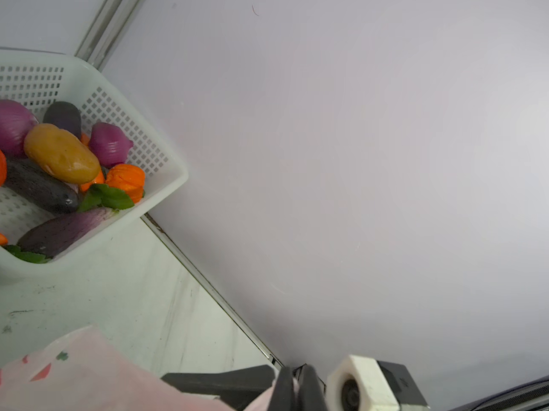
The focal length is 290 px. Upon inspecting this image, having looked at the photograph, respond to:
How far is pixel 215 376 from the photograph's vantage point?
18.3cm

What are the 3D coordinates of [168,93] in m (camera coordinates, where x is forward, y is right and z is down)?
(0.562, -0.193, -0.192)

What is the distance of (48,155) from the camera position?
423 millimetres

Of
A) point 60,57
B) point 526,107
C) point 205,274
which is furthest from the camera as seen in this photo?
point 205,274

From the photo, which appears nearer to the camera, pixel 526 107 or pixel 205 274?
pixel 526 107

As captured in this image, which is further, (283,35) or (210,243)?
(210,243)

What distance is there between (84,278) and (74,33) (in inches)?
15.01

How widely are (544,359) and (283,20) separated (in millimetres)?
760

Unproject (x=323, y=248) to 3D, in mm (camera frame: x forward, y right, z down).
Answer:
(567, 100, 82)

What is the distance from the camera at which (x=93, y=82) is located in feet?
1.83

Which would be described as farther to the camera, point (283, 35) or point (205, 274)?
point (205, 274)

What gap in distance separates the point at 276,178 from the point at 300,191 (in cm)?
5.0

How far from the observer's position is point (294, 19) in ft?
1.52

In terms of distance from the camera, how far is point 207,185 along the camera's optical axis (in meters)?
0.60

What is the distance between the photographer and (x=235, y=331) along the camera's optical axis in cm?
57.7

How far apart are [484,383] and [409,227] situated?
0.38m

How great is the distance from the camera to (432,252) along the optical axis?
1.662 ft

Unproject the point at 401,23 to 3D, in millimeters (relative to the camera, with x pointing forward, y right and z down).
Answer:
(422, 188, -250)

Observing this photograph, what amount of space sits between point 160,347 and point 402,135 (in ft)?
1.64

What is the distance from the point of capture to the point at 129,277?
0.49m

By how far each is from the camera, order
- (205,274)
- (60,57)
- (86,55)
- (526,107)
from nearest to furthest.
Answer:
(526,107) < (60,57) < (86,55) < (205,274)

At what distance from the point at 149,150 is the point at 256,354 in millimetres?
431

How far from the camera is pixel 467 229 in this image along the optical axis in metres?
0.48
